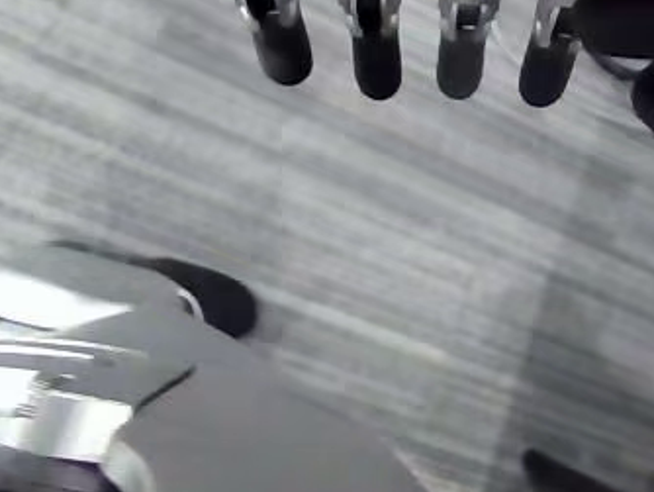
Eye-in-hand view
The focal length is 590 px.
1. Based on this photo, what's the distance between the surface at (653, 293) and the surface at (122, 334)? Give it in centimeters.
~65.5 centimeters.
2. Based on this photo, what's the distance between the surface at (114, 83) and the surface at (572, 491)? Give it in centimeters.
~59.5 centimeters.
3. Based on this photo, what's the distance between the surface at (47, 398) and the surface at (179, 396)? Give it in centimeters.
~3.6 centimeters.
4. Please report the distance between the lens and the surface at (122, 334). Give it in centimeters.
~24.9 centimeters.
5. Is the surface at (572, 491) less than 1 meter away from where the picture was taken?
Yes.
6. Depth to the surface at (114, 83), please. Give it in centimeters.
~61.8 centimeters.
